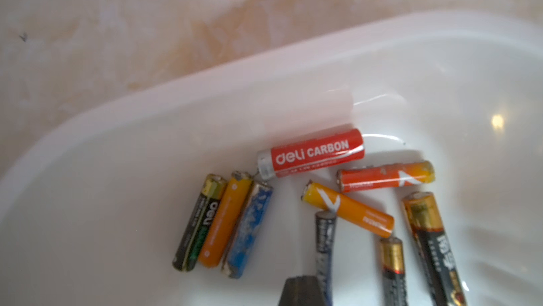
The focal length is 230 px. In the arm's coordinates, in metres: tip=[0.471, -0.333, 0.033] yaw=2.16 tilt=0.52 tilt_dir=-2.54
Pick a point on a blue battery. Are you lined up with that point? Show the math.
Blue battery: at (255, 206)
Where the gripper would land: (300, 271)
Offset right in the image: about -0.020 m
Offset up in the image: about 0.031 m
Image right, in the arm's axes = (cos(yaw), sin(yaw)) = (cos(2.16), sin(2.16)) = (-0.556, 0.831)
Image up, in the arm's axes = (-sin(yaw), cos(yaw)) = (-0.831, -0.556)
Move = offset right * image right + offset up * image up = -0.020 * (-0.556, 0.831) + 0.031 * (-0.831, -0.556) = (-0.015, -0.034) m
New position = tip + move = (0.471, -0.333) + (-0.015, -0.034) = (0.456, -0.367) m
Length of the move = sqrt((-0.015)^2 + (-0.034)^2) = 0.037 m
Lined up (within 0.02 m)? 0.037 >= 0.02, so no
